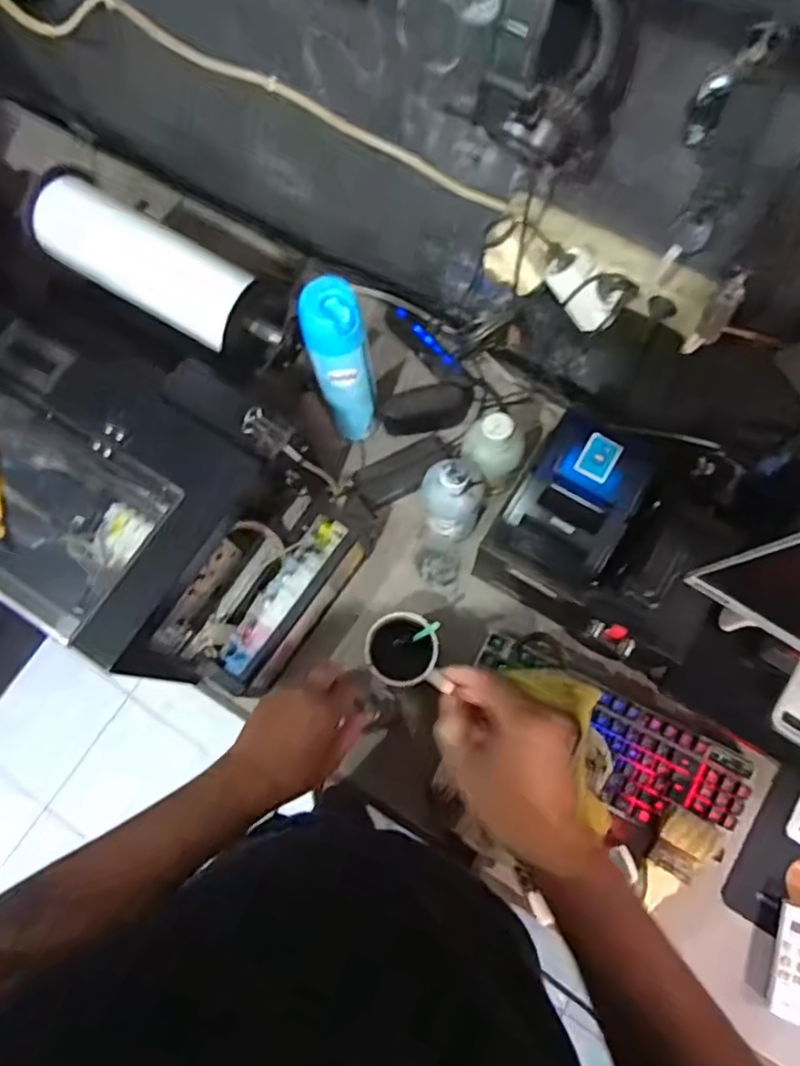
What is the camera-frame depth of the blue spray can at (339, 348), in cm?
76.6
